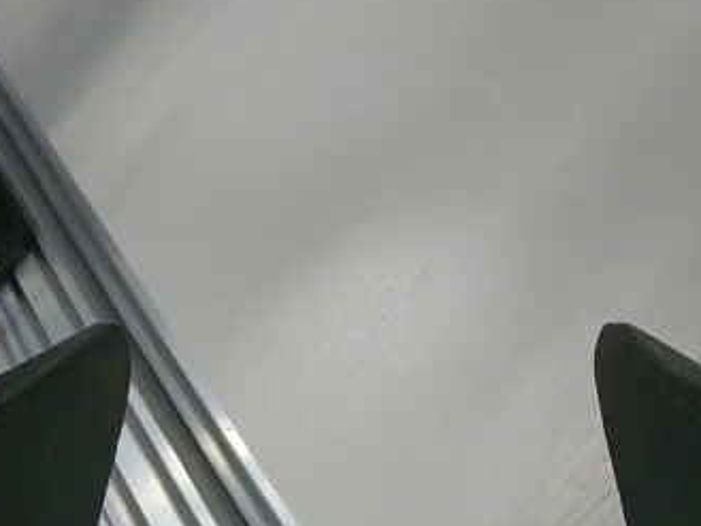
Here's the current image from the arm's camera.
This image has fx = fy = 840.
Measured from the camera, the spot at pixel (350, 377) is 0.44 m away.
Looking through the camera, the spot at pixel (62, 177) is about 0.60 m away.
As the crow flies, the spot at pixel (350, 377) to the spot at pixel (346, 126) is 0.14 m.
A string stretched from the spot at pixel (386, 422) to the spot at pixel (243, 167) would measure 0.18 m.
